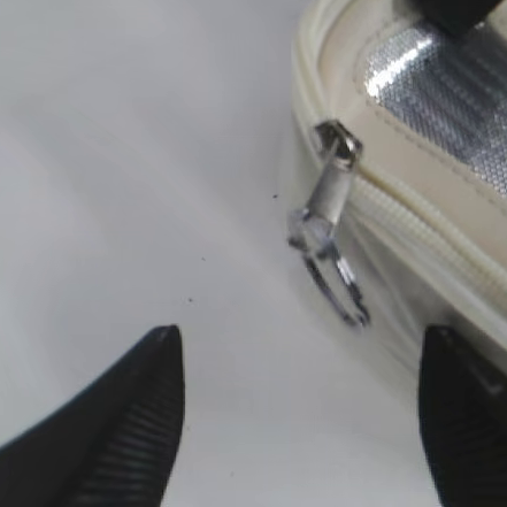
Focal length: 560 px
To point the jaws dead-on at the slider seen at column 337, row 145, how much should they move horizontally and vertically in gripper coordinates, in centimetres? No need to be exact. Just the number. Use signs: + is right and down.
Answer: [1, -5]
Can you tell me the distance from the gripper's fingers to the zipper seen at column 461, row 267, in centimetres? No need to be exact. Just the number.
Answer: 4
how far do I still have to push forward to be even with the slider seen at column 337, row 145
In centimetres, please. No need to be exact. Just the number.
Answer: 1
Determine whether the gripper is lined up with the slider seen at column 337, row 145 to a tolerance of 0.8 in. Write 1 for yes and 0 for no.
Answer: 0
